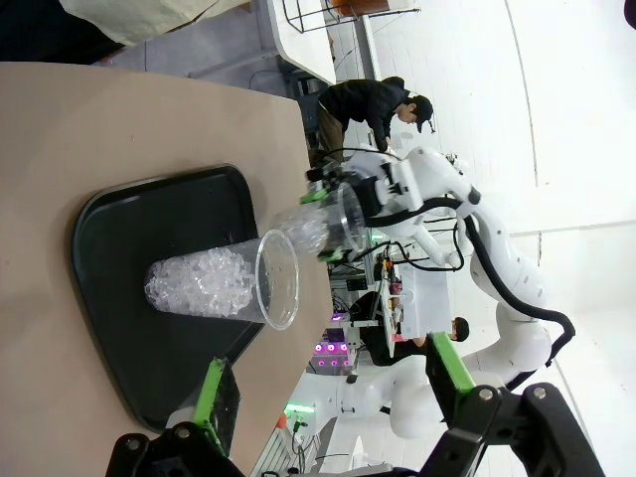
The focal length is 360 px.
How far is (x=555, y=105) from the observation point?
3.188 meters

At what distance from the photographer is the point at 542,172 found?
11.526 ft

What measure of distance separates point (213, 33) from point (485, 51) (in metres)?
2.900

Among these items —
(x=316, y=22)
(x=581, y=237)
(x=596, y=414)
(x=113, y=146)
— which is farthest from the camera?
(x=581, y=237)

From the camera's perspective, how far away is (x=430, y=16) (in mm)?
3203

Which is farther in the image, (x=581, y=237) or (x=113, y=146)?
(x=581, y=237)

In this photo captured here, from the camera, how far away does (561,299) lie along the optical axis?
3.888 m

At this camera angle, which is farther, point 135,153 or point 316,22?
point 316,22

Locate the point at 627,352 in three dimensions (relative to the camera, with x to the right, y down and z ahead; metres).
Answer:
(3.327, 1.042, 2.871)

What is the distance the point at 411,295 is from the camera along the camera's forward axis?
2667 millimetres

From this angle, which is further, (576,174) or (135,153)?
(576,174)

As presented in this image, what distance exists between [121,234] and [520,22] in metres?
4.364

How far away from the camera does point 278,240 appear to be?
0.336 m

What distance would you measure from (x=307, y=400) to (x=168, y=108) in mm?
762

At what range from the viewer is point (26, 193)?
21.2cm

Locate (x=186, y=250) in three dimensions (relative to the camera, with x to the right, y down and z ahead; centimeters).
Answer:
(-17.5, -0.9, 42.3)

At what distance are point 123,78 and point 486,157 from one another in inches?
157.77

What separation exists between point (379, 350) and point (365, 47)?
2.766 m

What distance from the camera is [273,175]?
69.0cm

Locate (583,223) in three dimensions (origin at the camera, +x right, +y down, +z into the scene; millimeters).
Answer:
(3079, -421, 3527)

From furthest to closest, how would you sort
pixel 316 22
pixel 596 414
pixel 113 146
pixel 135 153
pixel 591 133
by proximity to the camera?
pixel 591 133 → pixel 596 414 → pixel 316 22 → pixel 135 153 → pixel 113 146

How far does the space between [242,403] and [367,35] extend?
333.1 cm

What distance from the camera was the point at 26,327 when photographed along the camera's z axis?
0.684 feet
